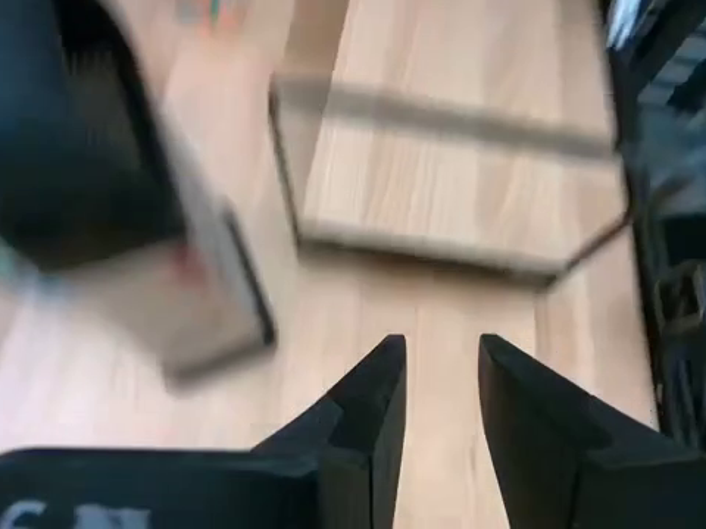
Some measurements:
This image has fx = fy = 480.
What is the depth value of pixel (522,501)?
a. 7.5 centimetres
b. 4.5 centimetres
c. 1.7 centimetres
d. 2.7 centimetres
a. 7.5 centimetres
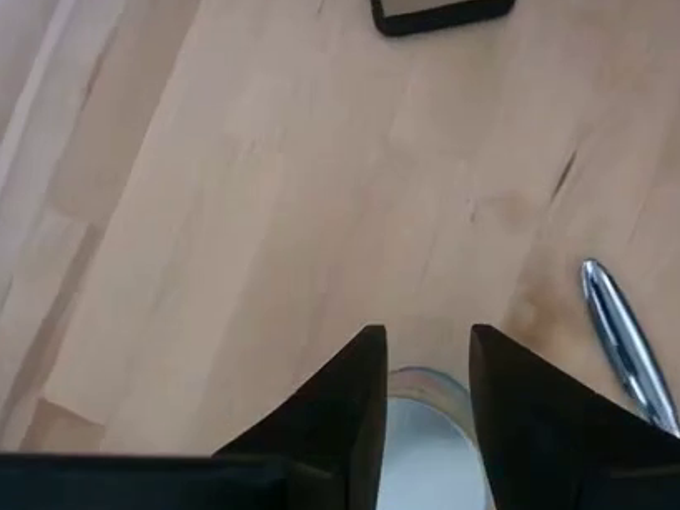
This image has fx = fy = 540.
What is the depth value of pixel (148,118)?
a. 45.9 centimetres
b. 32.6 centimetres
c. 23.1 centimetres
b. 32.6 centimetres
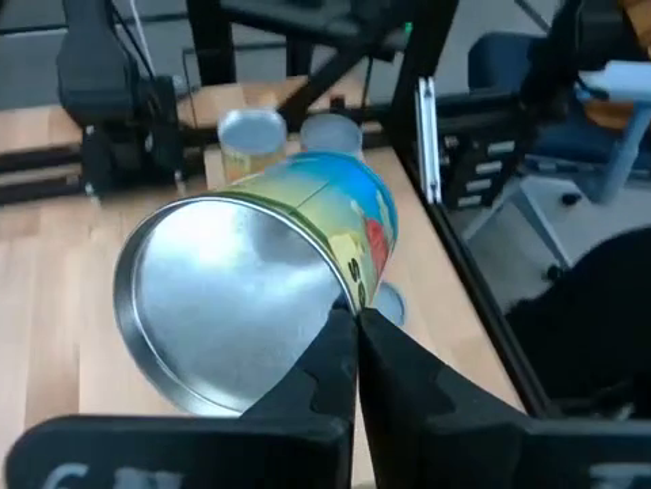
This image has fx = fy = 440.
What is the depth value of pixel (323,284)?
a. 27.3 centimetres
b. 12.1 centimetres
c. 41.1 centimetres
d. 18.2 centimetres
b. 12.1 centimetres
